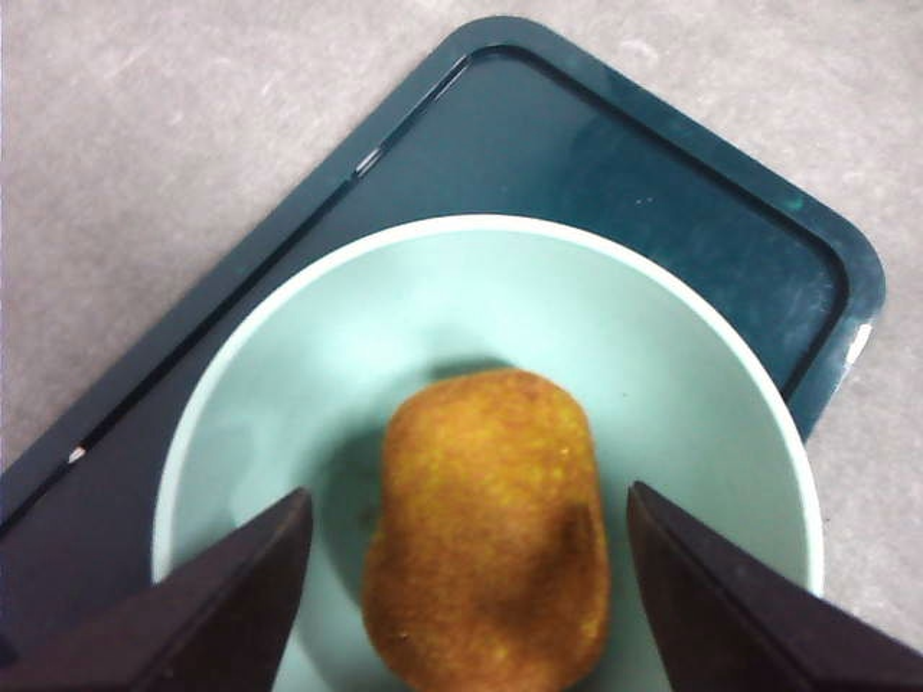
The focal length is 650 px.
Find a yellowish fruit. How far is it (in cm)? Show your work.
Position in the image: (485, 525)
Opposite edges: (375, 529), (604, 529)
Size in pixels = 604 − 375 = 229 px
True size ≈ 5.0 cm
Depth = focal length × true size ÷ size in pixels = 650 × 5.0 ÷ 229 = 14.2 cm
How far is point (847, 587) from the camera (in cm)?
17.7
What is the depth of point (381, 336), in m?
0.16
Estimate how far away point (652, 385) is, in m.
0.16
